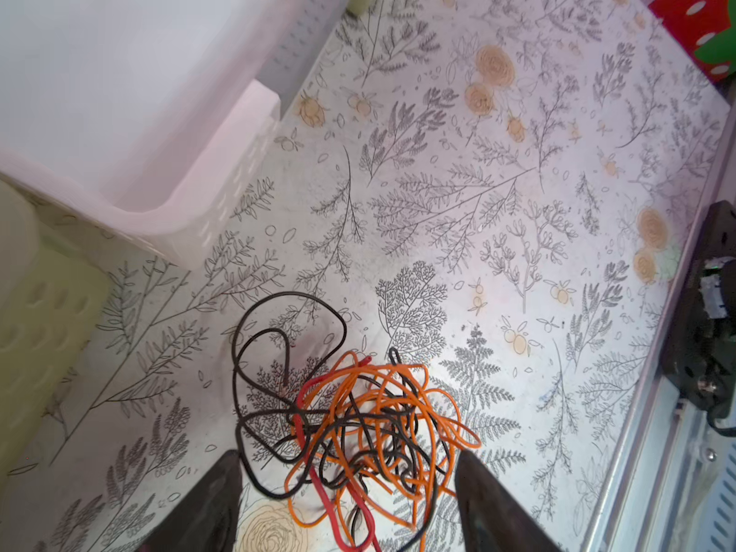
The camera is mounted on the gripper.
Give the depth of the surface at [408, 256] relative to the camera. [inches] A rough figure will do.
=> The surface at [408, 256] sits about 8in away.
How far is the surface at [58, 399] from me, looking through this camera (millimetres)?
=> Its depth is about 133mm.
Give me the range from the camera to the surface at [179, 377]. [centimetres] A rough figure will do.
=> About 15cm.
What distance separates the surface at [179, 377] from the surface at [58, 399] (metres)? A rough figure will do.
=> Looks like 0.05m.
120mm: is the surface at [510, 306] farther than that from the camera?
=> yes
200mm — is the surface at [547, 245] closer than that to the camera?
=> no
